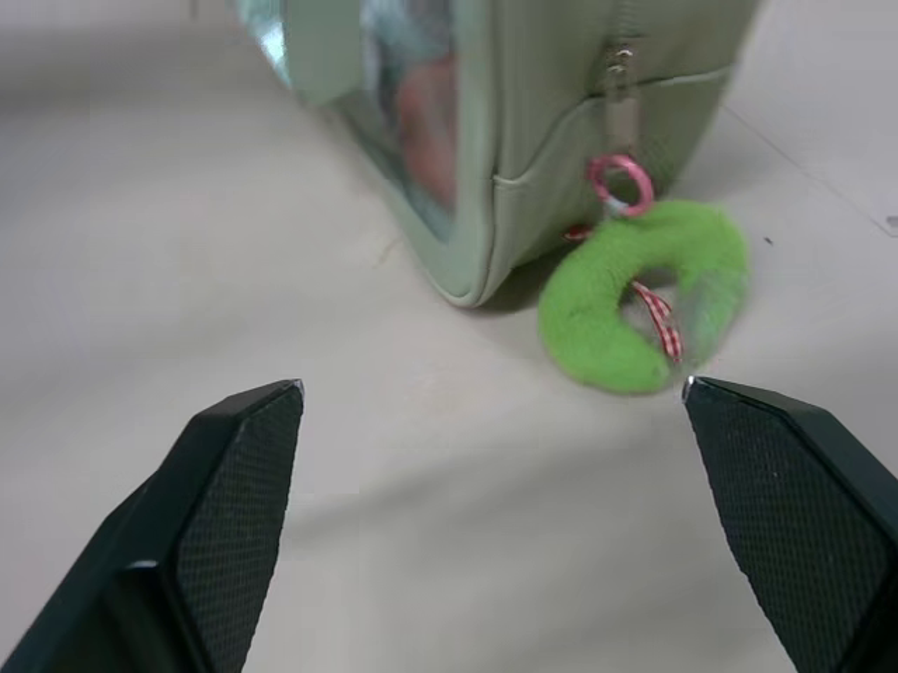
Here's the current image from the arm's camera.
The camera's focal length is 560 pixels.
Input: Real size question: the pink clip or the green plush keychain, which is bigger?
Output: green plush keychain
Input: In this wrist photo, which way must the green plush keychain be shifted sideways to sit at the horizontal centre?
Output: left
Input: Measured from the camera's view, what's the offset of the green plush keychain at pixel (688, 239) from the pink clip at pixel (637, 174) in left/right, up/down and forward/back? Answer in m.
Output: 0.026 right, 0.016 down and 0.022 forward
